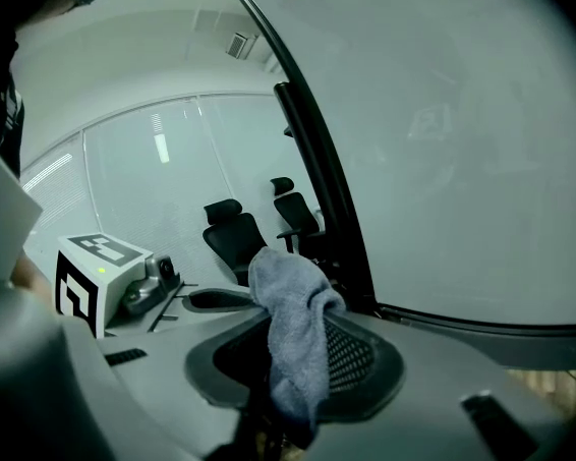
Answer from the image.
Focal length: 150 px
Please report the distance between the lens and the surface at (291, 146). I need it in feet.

about 5.6 feet

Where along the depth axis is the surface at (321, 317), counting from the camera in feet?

about 0.3 feet

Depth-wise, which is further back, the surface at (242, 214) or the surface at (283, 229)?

the surface at (283, 229)

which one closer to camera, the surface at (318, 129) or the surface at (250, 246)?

the surface at (318, 129)

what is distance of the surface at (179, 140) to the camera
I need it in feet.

about 3.5 feet

